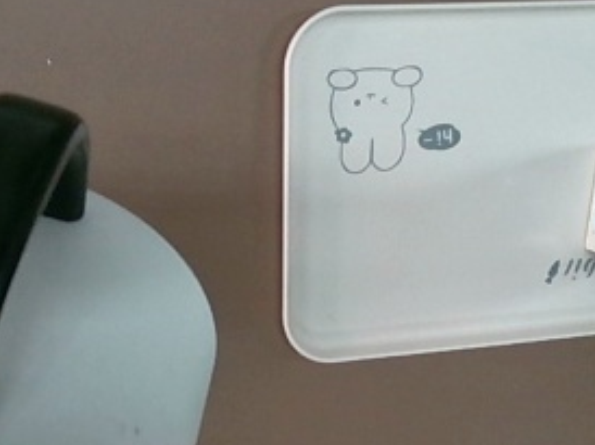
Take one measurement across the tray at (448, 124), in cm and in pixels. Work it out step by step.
Physical size ≈ 21.9 cm
Edge pixels: (511, 2), (520, 341)
Size in the image = √((520 − 511)² + (341 − 2)²) = 339 px
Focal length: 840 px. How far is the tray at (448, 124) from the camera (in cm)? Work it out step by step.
Distance = focal length × physical size ÷ size in the image = 840 × 21.9 ÷ 339 = 54.3 cm
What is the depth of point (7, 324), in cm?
14.5
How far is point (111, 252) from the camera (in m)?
0.166
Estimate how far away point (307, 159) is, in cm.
50.5
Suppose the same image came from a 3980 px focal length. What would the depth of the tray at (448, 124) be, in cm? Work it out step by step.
Distance = focal length × physical size ÷ size in the image = 3980 × 21.9 ÷ 339 = 257.1 cm
